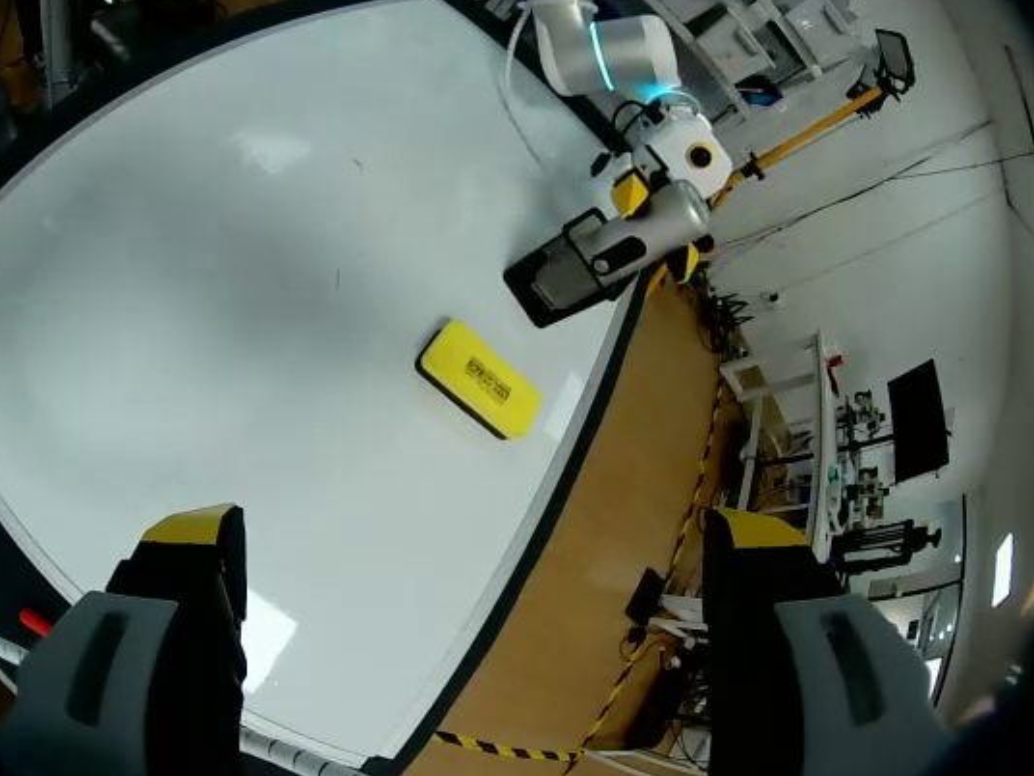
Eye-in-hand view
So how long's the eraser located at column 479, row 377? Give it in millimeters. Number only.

114

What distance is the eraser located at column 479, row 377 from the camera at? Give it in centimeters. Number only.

33.5

